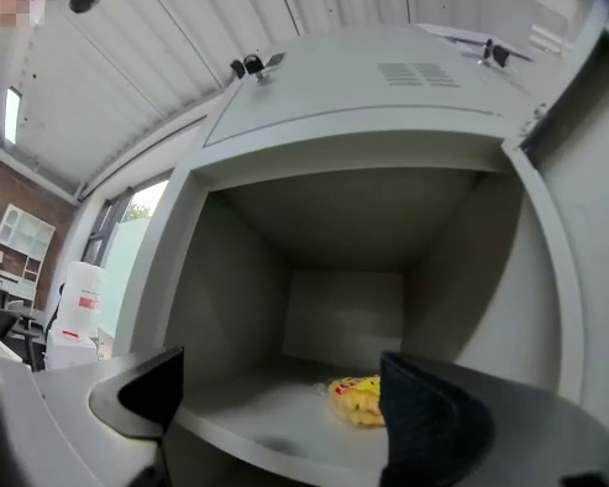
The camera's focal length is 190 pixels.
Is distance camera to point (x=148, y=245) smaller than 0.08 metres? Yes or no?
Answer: no
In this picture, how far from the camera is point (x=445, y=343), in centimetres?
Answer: Its depth is about 19.2 centimetres.
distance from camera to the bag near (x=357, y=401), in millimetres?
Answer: Somewhere near 146 millimetres.
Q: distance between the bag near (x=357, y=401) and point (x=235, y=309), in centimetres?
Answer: approx 19.9 centimetres
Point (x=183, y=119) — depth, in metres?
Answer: It's about 1.264 metres away.
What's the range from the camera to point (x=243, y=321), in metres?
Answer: Roughly 0.272 metres.
